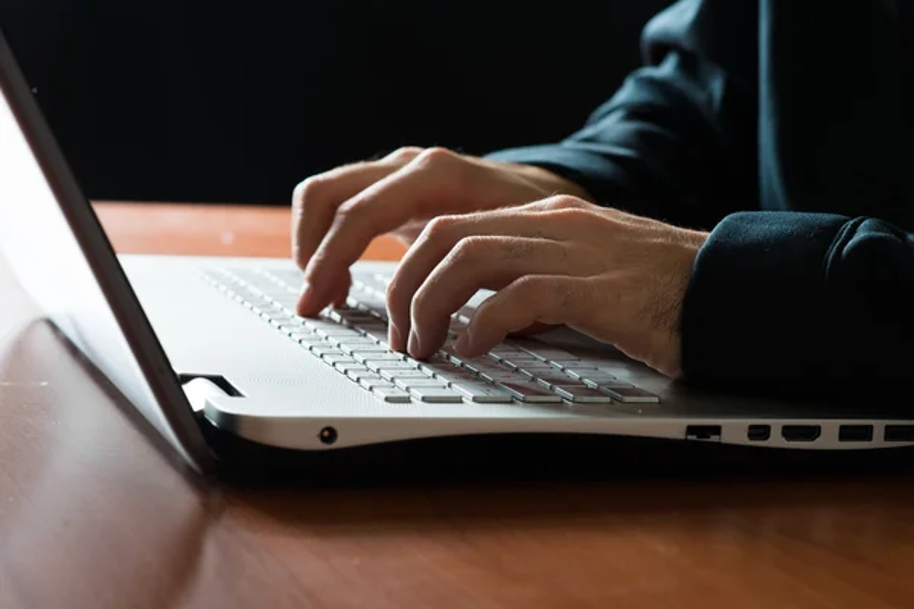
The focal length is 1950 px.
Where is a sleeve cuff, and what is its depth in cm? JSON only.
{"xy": [762, 302], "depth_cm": 78.1}
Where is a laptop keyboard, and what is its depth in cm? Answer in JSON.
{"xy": [431, 375], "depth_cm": 75.6}
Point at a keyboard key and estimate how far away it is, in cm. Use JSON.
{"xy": [530, 392], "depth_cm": 72.9}
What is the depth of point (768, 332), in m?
0.779
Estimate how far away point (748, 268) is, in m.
0.782
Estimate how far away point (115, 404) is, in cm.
79.5
